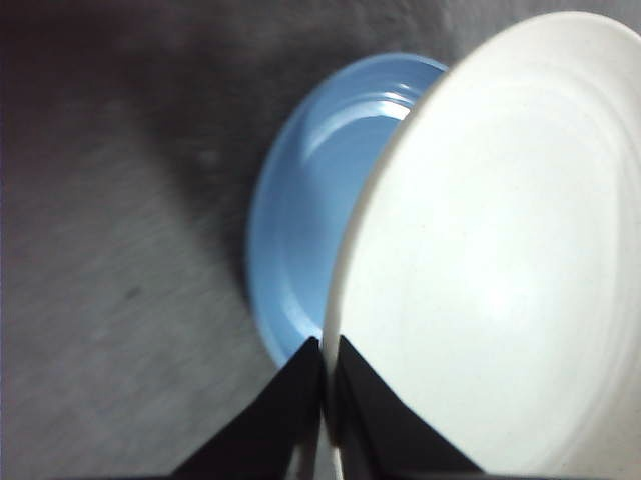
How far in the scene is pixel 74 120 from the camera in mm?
185

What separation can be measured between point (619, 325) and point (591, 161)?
93 millimetres

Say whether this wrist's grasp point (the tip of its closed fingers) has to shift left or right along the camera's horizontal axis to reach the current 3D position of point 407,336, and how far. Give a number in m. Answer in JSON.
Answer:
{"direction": "right", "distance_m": 0.023}

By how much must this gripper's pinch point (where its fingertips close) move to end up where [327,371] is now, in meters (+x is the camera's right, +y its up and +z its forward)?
(-0.001, -0.001, -0.017)

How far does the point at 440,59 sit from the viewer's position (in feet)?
0.983

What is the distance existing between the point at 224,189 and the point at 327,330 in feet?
0.470

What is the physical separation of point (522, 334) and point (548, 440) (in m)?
0.059

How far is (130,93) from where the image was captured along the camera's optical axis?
0.196m

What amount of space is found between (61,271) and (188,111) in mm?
88

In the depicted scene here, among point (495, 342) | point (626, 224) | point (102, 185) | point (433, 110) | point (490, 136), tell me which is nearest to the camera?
point (433, 110)

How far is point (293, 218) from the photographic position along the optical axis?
0.243 m

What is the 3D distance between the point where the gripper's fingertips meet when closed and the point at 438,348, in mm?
43

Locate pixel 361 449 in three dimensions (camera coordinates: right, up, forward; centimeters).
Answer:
(0.6, -3.6, 7.8)

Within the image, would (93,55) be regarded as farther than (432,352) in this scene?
Yes

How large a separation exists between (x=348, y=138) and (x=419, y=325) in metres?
0.146

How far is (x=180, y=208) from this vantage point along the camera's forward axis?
0.213 meters

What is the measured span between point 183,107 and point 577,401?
0.736 feet

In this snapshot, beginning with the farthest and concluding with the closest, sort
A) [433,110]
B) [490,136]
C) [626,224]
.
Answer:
[626,224] > [490,136] > [433,110]

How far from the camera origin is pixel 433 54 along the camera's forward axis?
0.295m

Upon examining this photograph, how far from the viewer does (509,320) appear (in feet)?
0.562

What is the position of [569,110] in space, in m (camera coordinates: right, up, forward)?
(0.084, 0.046, 0.160)

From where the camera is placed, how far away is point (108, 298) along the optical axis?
20.0 cm

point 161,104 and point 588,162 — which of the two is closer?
point 588,162

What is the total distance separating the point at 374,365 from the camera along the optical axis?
0.127 m

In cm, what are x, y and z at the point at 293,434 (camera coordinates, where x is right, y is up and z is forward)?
(-0.6, -3.4, 7.9)

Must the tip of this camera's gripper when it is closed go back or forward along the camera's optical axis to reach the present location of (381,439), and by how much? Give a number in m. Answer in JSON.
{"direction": "back", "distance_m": 0.049}

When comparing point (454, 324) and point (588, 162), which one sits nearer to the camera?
point (454, 324)
